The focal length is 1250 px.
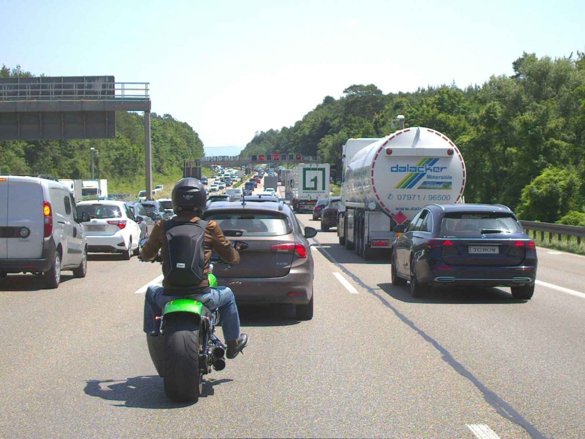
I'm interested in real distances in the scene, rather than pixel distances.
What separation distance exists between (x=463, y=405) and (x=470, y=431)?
3.32ft

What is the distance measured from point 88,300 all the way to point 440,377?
8701mm

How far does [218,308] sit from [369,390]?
1.40 metres

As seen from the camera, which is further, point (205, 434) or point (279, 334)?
point (279, 334)

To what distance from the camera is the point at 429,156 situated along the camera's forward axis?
1207 inches

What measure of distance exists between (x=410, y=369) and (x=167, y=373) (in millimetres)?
3232

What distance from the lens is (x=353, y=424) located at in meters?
8.47

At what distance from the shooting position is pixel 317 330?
14.5m

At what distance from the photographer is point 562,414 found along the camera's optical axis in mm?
8948

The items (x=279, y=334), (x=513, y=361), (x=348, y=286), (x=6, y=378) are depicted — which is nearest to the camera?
(x=6, y=378)

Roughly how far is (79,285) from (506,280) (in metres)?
7.68

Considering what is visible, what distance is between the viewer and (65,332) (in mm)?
14089

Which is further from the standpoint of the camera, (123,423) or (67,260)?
(67,260)

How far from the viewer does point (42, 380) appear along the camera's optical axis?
1036cm

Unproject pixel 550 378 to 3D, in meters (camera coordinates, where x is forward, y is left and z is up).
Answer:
(10.82, -2.22, -1.36)

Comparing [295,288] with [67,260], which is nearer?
[295,288]

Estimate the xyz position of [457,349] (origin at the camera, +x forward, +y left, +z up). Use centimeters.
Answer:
(1285, -169, -132)

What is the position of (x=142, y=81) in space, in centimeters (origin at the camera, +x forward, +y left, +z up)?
(7950, 954, 875)

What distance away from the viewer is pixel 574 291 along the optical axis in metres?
21.6

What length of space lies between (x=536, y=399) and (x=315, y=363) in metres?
2.47

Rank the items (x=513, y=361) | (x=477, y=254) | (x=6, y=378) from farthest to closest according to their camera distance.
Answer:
(x=477, y=254)
(x=513, y=361)
(x=6, y=378)

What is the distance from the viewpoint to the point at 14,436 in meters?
7.92

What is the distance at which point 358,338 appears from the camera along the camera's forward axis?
13.7 m
